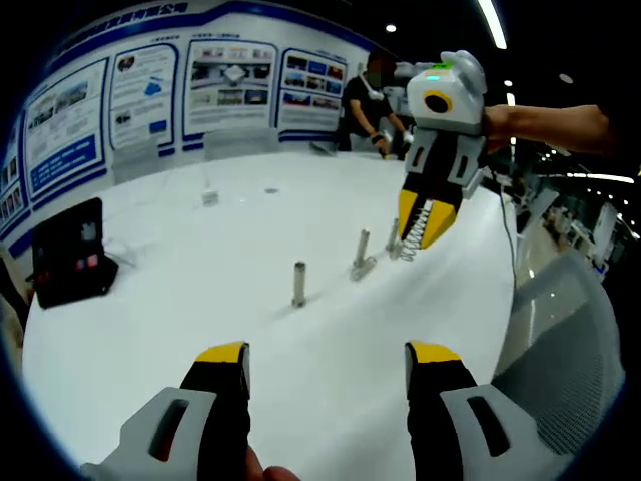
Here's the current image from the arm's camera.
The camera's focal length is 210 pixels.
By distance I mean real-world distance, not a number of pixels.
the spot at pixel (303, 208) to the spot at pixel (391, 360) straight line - 14.2 inches
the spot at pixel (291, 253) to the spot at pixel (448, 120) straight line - 10.8 inches
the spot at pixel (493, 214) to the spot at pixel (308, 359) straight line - 36.9 inches
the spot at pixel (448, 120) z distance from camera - 5.9 inches
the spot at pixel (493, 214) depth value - 27.5 inches
